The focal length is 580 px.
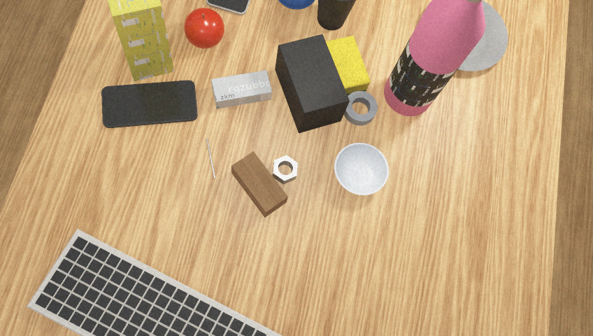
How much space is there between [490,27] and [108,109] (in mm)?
707

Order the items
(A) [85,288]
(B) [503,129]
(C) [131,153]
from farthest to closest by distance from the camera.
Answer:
(B) [503,129] → (C) [131,153] → (A) [85,288]

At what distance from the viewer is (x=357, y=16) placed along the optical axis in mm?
1074

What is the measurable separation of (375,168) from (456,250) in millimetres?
189

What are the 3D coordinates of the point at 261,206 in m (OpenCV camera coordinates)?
(-0.055, 0.061, 0.905)

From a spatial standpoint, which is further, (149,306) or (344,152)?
(344,152)

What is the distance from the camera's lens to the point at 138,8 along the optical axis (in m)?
0.809

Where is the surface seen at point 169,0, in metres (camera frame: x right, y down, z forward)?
(-0.229, -0.302, 1.043)

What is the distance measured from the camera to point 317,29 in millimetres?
1056

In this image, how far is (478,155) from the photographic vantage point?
1.008 m

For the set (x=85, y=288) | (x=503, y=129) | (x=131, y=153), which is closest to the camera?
(x=85, y=288)

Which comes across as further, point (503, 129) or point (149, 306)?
point (503, 129)

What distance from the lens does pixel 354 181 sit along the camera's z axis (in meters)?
0.964

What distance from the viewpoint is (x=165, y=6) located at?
3.405 ft

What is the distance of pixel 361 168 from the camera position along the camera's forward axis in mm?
973

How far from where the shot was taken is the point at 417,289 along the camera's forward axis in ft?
3.019

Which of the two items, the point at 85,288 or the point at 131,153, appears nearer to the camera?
the point at 85,288

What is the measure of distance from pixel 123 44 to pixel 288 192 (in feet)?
1.128

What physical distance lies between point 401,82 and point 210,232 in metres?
0.390

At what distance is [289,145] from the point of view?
97.6 centimetres

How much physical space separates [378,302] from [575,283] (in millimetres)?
1242

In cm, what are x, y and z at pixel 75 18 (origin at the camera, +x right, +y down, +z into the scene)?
(-75.6, -51.2, 198.5)

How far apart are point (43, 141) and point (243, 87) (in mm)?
334
